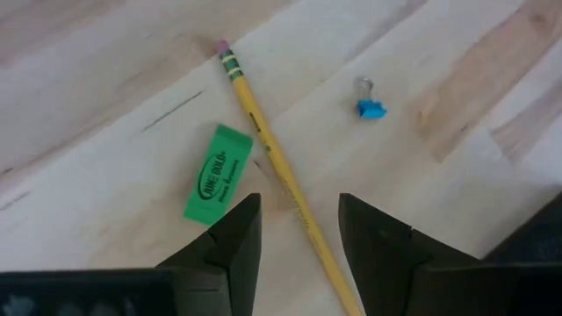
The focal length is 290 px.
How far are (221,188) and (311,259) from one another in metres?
0.06

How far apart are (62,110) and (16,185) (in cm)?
3.7

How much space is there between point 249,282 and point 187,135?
85mm

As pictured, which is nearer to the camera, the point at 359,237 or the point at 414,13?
the point at 359,237

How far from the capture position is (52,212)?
0.12 meters

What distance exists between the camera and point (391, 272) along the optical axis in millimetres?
69

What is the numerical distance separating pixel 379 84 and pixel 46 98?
0.17m

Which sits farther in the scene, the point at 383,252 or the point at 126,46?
the point at 126,46

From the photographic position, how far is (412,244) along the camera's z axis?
68 mm

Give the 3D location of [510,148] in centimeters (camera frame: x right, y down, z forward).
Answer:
(16.3, -0.5, 19.9)

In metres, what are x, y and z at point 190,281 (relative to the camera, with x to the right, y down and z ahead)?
(-0.011, 0.016, 0.037)

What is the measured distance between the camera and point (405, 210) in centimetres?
17.1

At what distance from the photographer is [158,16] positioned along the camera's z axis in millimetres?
141

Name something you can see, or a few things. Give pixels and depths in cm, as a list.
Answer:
- green eraser [218,172]: 13.6 cm
- small blue binder clip [371,107]: 16.2 cm
- yellow pencil [277,164]: 15.1 cm

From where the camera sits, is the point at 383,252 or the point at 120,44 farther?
the point at 120,44

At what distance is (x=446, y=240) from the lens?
178 millimetres

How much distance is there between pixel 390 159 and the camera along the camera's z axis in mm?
171

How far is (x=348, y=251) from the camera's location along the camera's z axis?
0.317ft
